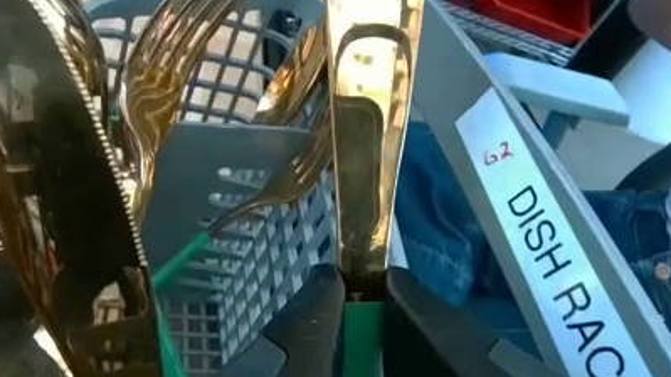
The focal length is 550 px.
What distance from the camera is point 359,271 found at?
0.101 m

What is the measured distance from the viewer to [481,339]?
74 millimetres

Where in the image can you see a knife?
(365, 79)

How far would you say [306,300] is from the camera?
8.8 centimetres

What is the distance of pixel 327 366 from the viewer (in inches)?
2.62

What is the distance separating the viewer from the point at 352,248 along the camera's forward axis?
0.326ft

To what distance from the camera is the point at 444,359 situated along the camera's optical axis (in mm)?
69

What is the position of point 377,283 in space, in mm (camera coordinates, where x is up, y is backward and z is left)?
(-18, -101, -8)

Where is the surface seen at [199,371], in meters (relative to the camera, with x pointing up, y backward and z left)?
(-0.091, -0.265, 0.068)

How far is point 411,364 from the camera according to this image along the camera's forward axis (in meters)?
0.081

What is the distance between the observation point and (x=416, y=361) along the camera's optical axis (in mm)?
79

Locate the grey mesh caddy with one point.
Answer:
(231, 256)
